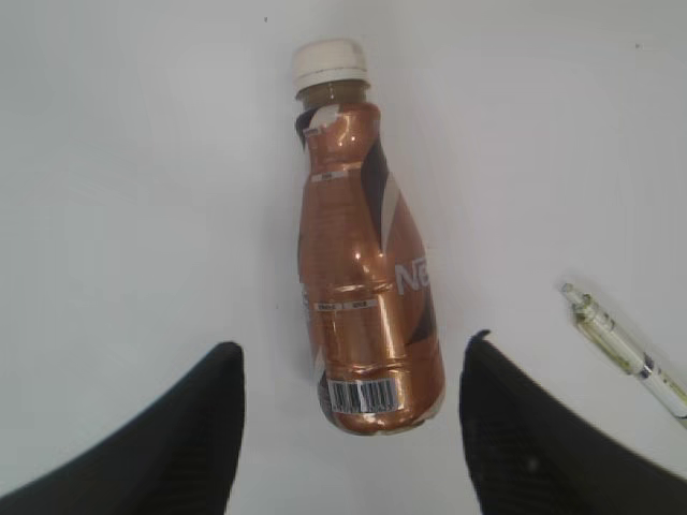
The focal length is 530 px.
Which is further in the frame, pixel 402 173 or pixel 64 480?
pixel 402 173

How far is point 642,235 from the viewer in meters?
0.28

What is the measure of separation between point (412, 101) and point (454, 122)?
2.3 centimetres

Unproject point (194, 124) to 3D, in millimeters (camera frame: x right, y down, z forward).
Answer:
(-71, -54, 251)

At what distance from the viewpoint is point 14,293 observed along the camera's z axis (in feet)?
0.82

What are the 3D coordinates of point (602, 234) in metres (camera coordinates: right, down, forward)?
(0.133, -0.003, 0.273)

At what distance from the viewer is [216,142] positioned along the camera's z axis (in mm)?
252

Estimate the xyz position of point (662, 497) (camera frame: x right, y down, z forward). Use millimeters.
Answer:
(38, 31, 64)

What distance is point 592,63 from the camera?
0.873 feet

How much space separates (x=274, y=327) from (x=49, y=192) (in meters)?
0.12

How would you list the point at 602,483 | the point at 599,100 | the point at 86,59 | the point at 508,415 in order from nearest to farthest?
the point at 602,483, the point at 508,415, the point at 86,59, the point at 599,100

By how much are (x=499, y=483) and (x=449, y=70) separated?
209 millimetres

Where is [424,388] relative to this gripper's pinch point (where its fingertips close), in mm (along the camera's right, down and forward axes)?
(31, 29, 96)

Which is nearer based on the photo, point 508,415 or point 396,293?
point 508,415

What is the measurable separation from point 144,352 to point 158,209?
0.228 feet

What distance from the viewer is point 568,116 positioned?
0.877ft

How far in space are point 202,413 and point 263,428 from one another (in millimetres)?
189

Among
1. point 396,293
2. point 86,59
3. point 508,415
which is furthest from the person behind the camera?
point 86,59

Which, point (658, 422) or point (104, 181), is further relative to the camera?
point (658, 422)

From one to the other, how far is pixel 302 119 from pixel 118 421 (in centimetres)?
17.1

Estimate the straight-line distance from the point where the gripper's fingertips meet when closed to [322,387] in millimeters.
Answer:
109

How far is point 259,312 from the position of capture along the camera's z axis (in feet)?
0.85

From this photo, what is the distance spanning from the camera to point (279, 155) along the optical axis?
0.26 metres

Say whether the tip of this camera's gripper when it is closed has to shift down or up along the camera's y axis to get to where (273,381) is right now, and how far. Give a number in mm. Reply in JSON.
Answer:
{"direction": "down", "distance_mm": 39}

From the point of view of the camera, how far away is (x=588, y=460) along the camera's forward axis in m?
0.07

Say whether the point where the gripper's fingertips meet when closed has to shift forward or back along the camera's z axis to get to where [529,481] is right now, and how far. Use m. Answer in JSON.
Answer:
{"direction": "back", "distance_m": 0.038}

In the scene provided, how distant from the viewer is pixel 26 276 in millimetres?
249
